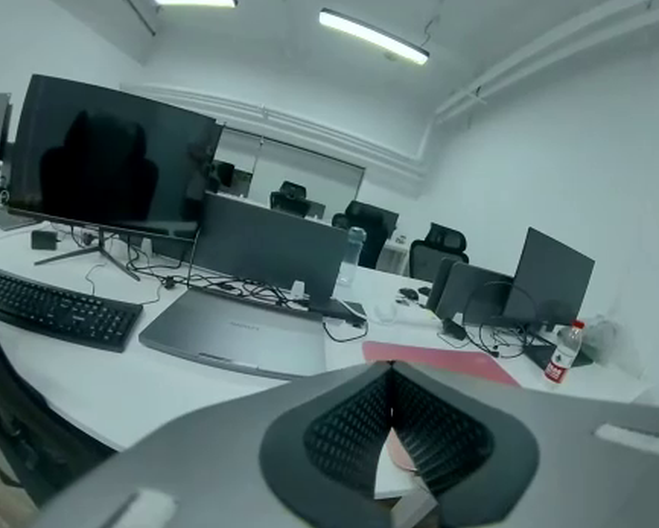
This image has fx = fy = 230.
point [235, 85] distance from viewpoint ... 119 in
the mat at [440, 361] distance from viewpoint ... 22 in
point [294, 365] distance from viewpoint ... 17 in
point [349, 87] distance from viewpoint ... 117 in
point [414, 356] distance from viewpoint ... 23 in
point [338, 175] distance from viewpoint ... 150 in
